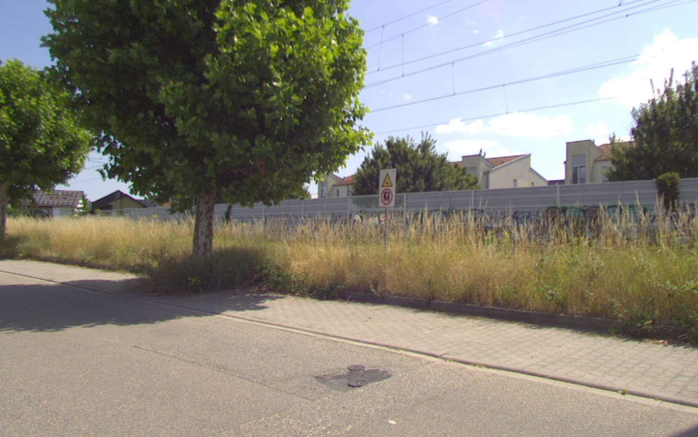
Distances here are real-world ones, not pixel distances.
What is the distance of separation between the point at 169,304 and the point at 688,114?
24764 millimetres

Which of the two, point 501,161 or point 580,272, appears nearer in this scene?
point 580,272

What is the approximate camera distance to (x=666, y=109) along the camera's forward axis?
999 inches

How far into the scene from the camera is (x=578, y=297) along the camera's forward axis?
7.66 meters

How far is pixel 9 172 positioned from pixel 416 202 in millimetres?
21162

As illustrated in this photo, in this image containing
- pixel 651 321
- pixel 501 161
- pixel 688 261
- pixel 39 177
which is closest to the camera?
pixel 651 321

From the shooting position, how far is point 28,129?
951 inches

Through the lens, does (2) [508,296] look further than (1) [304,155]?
No

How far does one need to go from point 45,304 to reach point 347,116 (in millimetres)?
7302

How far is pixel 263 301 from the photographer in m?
10.9

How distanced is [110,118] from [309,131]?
161 inches

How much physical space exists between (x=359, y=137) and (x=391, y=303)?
331 cm

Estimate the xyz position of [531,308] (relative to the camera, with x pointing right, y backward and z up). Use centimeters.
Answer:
(279, -802, -133)

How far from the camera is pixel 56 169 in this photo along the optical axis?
24384mm

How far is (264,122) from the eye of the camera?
11325 mm

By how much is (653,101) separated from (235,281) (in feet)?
75.4

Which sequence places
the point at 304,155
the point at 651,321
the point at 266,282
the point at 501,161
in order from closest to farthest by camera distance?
the point at 651,321, the point at 304,155, the point at 266,282, the point at 501,161

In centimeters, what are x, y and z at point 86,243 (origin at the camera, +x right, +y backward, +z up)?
(-1036, -2148, -95)

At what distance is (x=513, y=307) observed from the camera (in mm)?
8322

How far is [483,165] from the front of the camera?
5289cm

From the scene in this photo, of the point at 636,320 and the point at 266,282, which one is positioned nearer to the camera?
the point at 636,320

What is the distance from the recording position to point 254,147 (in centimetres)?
1017

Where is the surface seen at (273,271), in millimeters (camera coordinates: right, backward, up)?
(-1737, -12369, -1195)
